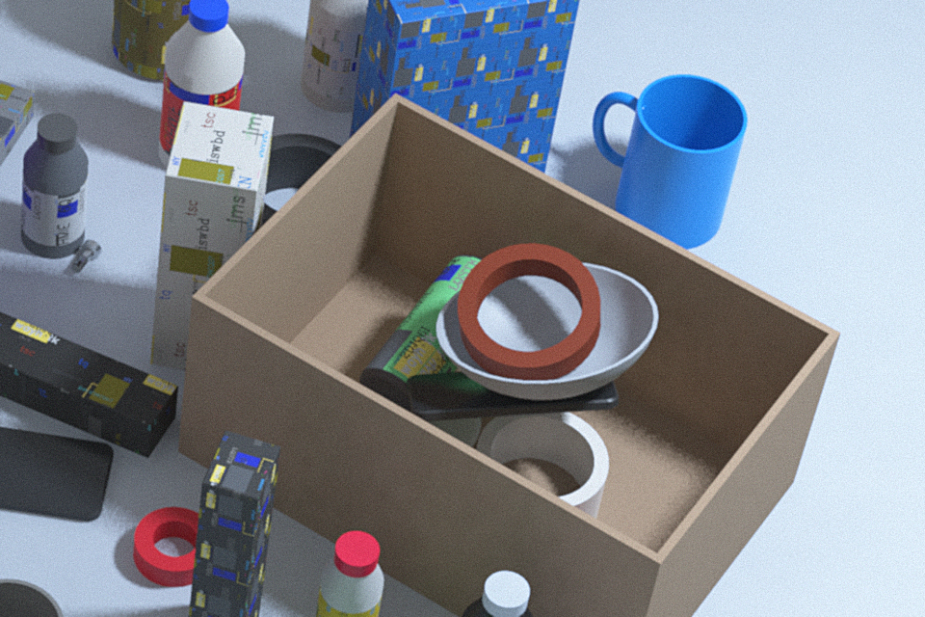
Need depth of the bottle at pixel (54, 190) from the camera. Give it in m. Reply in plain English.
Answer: Roughly 2.43 meters.
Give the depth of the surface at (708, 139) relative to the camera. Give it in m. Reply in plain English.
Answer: That's 2.58 meters.
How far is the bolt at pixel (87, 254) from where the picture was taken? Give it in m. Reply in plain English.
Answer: The camera is 2.47 meters from the bolt at pixel (87, 254).
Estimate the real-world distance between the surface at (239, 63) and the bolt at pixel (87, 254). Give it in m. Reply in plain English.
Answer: It's about 0.19 meters.
